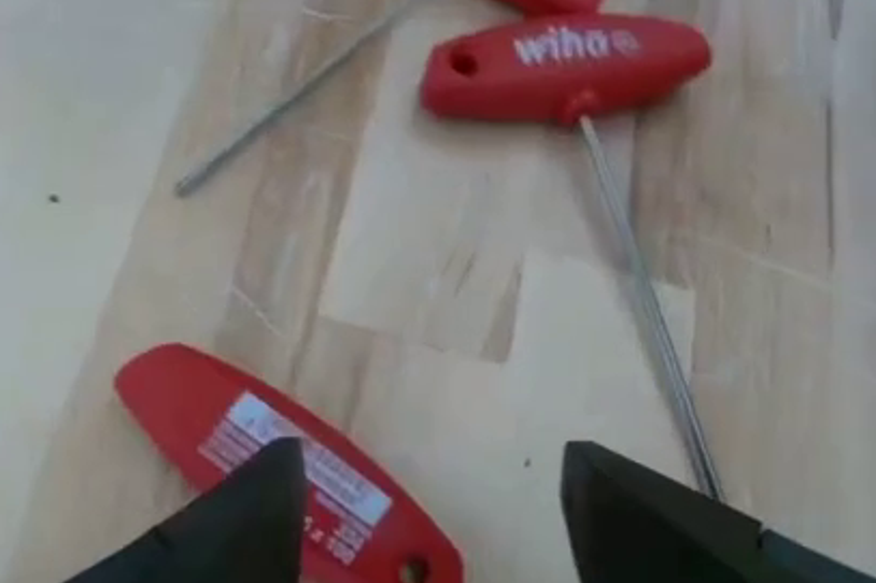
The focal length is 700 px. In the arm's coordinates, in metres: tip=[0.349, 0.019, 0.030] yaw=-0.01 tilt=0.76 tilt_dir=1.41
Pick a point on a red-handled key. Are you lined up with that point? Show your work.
Red-handled key: pixel (369, 541)
Where the gripper would land, going straight down: (412, 501)
Error right in the picture ≈ -0.009 m
Error up in the picture ≈ -0.007 m
Picture right, in the arm's axes = (cos(yaw), sin(yaw)) = (cos(-0.01), sin(-0.01)) = (1.000, -0.010)
Picture up, in the arm's axes = (-sin(yaw), cos(yaw)) = (0.010, 1.000)
Move = error right × picture right + error up × picture up = -0.009 × (1.000, -0.010) + (-0.007) × (0.010, 1.000) = (-0.009, -0.007) m
New position = tip + move = (0.349, 0.019) + (-0.009, -0.007) = (0.340, 0.012) m
Distance to move = √((-0.009)² + (-0.007)²) = 0.011 m
Lined up (within 0.02 m)? 0.011 < 0.02, so yes
